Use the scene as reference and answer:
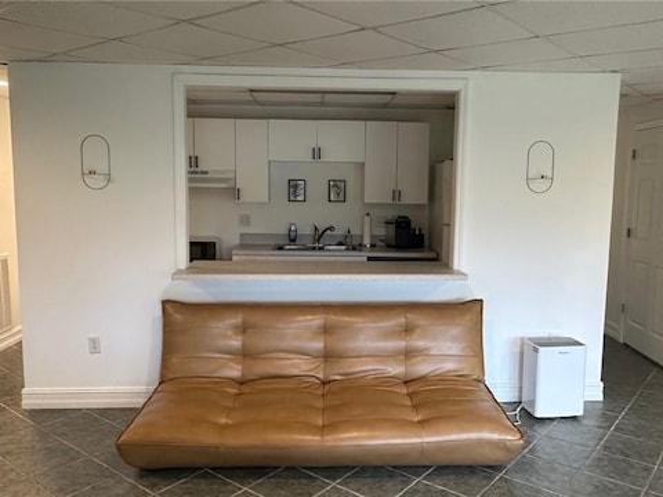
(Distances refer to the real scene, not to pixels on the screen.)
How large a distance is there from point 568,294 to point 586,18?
1.96 meters

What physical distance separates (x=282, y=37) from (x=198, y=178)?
272 centimetres

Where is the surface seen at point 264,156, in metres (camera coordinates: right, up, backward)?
(-0.65, 0.89, -5.29)

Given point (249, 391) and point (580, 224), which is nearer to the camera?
point (249, 391)

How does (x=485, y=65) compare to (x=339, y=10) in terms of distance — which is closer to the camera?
(x=339, y=10)

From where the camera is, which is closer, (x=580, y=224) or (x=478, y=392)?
(x=478, y=392)

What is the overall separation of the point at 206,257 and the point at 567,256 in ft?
11.3

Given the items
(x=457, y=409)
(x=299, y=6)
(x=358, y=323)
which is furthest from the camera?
(x=358, y=323)

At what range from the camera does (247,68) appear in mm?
3484

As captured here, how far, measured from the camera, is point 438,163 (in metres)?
5.41

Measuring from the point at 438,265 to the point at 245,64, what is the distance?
1.89 m

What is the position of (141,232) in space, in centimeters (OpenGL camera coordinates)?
(-124, 10, -358)

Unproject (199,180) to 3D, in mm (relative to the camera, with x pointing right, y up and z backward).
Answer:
(-1277, 663, -5289)

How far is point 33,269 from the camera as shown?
3.59 m

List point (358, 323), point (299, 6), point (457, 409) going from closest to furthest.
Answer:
point (299, 6), point (457, 409), point (358, 323)

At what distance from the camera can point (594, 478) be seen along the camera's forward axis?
2.75m

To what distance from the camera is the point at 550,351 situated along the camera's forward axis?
337 cm

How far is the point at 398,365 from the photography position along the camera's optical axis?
3301 mm

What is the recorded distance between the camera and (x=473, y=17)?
7.80 feet

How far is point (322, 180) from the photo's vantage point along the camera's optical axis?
5.68 meters

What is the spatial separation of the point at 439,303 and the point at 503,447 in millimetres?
1146

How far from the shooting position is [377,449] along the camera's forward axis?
2619 millimetres

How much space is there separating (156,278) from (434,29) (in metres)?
2.31
